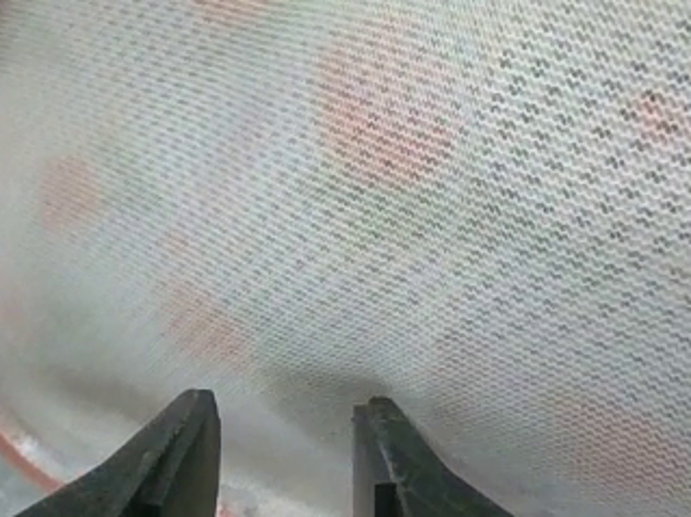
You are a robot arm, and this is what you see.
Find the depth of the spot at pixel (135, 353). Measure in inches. About 8.1 inches.
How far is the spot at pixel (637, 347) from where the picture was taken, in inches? About 5.9 inches.
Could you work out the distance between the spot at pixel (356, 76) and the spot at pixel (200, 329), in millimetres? About 63 millimetres.
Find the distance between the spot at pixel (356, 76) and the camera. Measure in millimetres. About 159 millimetres.
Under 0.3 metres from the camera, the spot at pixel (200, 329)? Yes.
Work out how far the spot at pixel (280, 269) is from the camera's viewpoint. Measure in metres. About 0.174 metres.
